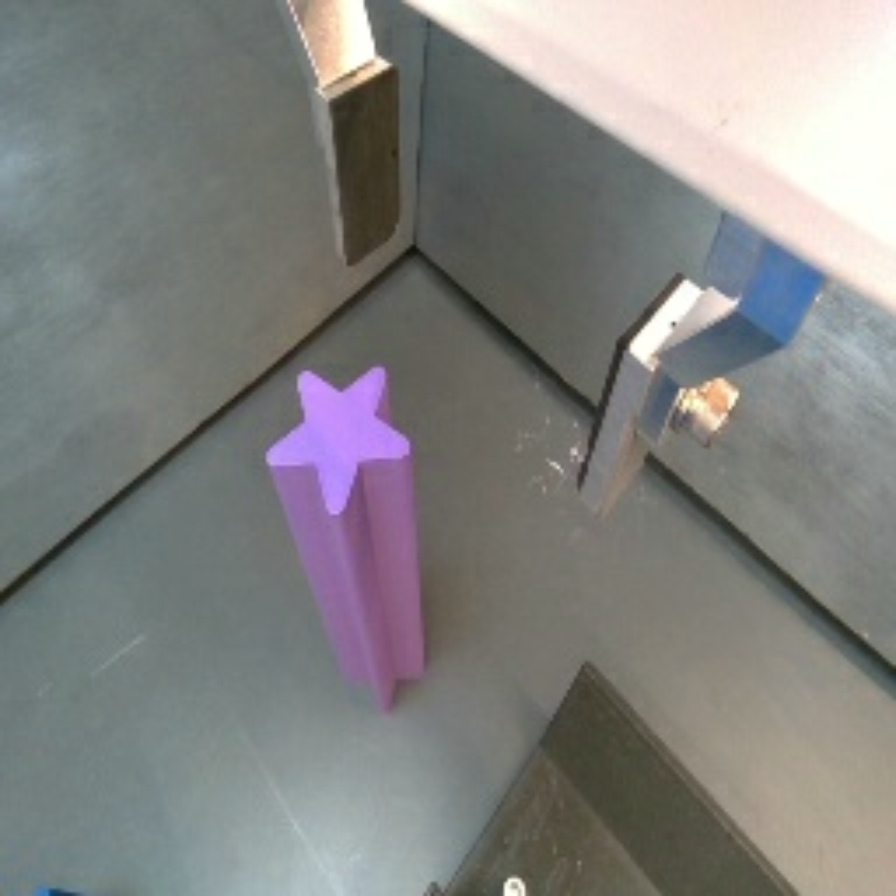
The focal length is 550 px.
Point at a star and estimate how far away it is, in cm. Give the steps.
Position in the image: (344, 432)
Opposite edges: (299, 385), (366, 461)
Apparent size = sqrt((366 - 299)^2 + (461 - 385)^2) = 101 px
Real size ≈ 3.3 cm
Distance from the camera = focal length * real size / apparent size = 550 * 3.3 / 101 = 18.0 cm
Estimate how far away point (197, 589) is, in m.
0.310
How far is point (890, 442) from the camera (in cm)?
27.3
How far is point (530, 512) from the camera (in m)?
0.330
